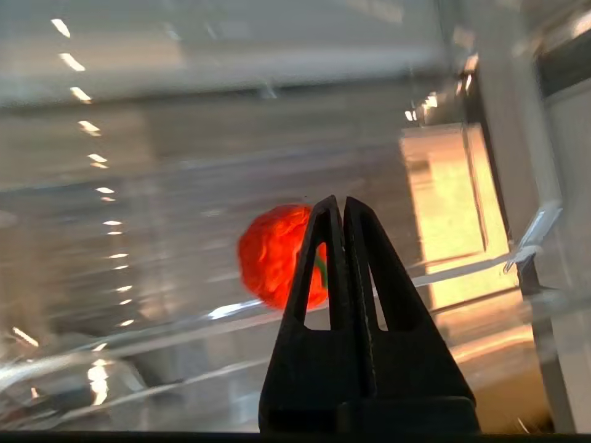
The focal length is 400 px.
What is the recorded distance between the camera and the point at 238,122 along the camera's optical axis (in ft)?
1.266

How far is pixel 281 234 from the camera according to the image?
253 mm

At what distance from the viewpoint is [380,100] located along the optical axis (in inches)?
16.41

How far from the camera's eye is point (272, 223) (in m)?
0.259

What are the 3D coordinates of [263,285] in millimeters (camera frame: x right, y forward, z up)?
(-20, 255, -41)

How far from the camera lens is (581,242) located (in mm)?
328

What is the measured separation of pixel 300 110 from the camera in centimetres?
40.2

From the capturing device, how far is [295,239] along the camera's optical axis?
0.820 ft

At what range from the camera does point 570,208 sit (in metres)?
0.330

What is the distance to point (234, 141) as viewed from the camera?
1.257 feet
